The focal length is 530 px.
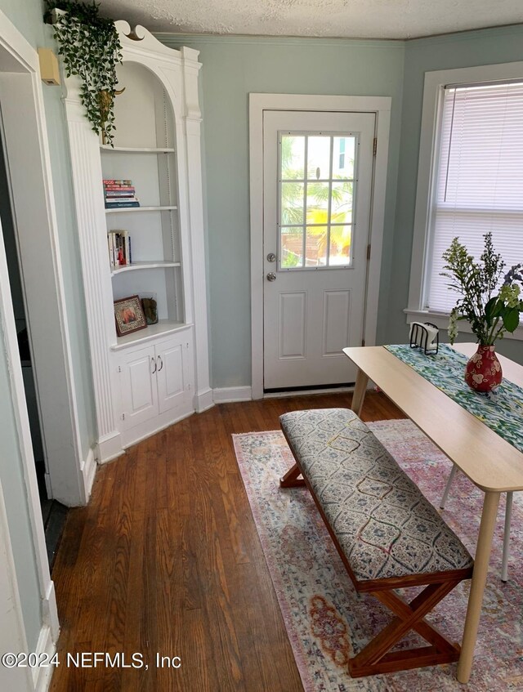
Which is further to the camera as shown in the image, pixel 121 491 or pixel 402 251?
pixel 402 251

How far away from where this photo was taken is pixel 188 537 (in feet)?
8.02

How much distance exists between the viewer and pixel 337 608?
2.03 metres

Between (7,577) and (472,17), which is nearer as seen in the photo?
(7,577)

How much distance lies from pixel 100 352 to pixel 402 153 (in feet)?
8.21

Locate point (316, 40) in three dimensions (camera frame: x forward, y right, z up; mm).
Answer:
(3443, 361, 1998)

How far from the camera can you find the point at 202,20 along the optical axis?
10.0ft

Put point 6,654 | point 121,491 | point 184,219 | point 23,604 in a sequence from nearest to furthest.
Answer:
point 6,654, point 23,604, point 121,491, point 184,219

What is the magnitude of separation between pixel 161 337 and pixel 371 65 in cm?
232

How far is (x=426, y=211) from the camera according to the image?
3.72 m

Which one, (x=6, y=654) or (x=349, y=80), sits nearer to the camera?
(x=6, y=654)

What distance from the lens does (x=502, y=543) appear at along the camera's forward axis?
238 cm

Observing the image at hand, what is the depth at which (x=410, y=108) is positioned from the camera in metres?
3.64

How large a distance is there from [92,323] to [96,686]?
5.78 feet

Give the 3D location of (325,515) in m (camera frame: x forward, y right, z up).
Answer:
(1.90, 0.23, -0.61)

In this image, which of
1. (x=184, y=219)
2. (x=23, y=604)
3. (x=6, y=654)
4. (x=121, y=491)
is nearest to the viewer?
(x=6, y=654)

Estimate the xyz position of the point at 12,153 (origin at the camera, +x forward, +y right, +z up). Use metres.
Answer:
(2.17, -1.03, 0.80)

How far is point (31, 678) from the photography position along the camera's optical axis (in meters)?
1.56

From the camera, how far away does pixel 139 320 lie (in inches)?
134

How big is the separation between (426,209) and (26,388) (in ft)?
9.32

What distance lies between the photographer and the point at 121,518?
2590 millimetres

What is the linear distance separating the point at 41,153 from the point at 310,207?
203cm

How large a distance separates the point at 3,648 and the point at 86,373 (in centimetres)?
170
